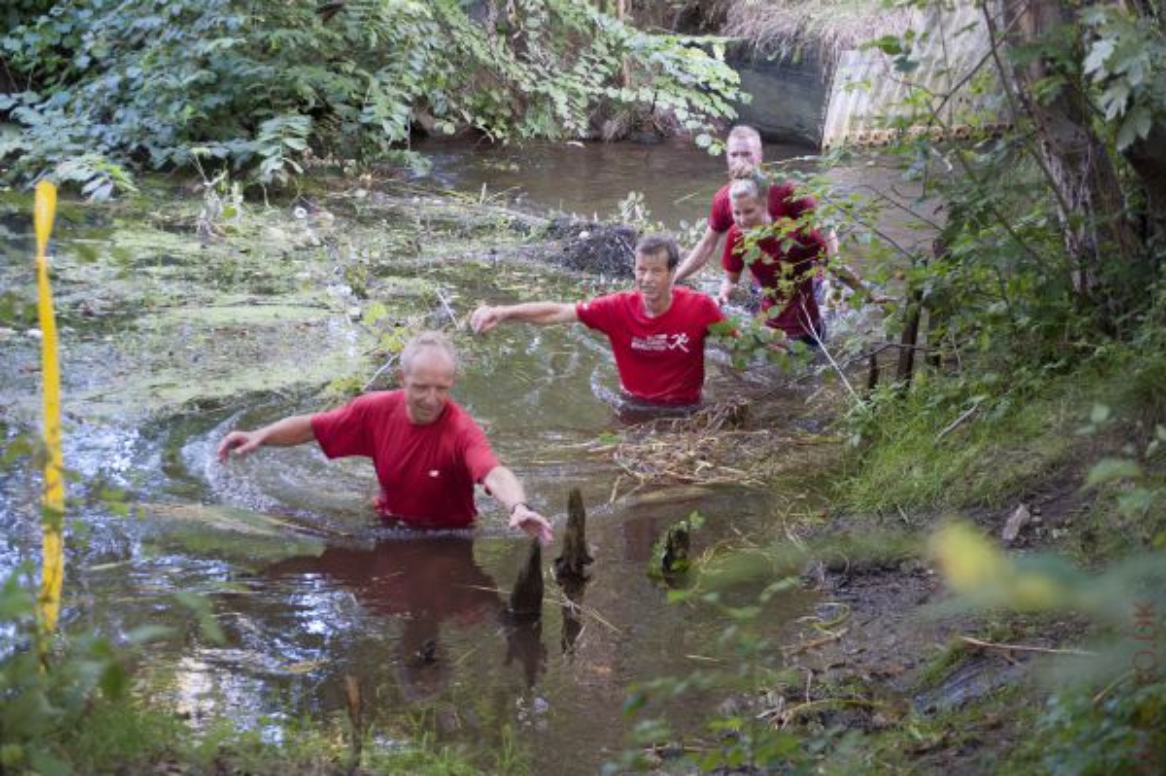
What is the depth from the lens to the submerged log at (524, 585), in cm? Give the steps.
Opposite edges: (535, 538), (521, 622)
Physical span across the view ≈ 36.3 cm
Span in pixels = √((535 - 521)² + (622 - 538)²) = 85 px
Focal length ≈ 1440 px
Distance = focal length · physical span / span in pixels = 1440 · 36.3 / 85 = 615.0 cm
